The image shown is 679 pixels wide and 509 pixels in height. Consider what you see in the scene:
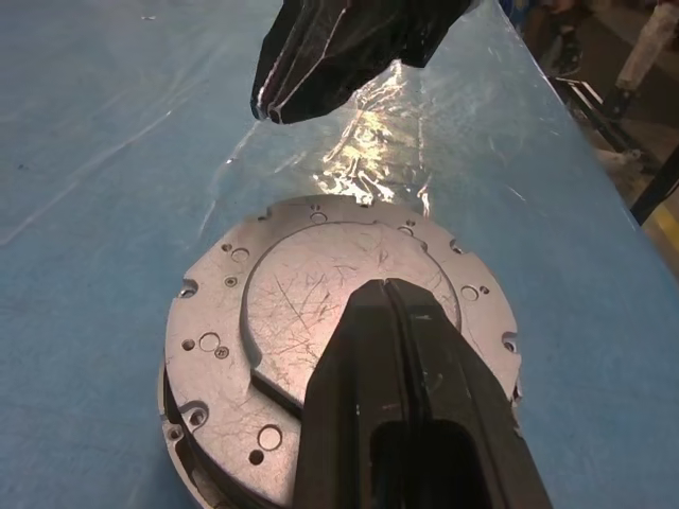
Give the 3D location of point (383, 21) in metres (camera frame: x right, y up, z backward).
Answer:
(0.011, 0.063, -0.109)

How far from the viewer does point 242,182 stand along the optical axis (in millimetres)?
208

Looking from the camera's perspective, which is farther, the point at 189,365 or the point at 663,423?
the point at 663,423

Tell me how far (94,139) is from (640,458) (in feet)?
0.899

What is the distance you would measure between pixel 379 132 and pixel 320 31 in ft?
0.544

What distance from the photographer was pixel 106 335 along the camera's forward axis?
14.0 centimetres

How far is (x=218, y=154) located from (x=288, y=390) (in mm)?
167

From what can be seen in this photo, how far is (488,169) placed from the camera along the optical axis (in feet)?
0.791

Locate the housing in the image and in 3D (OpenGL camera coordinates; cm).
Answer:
(179, 446), at (-3.5, -4.1, -9.0)

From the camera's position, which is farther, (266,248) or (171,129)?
(171,129)

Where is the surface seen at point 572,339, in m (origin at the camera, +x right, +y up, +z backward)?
(0.089, -0.031, -0.160)

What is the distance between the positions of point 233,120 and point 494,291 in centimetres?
19.3

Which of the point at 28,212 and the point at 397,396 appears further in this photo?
the point at 28,212

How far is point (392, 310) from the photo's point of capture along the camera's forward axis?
0.272ft

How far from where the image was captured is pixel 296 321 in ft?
0.332

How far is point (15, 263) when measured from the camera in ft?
0.515

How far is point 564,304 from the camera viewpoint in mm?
172

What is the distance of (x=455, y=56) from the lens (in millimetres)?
371
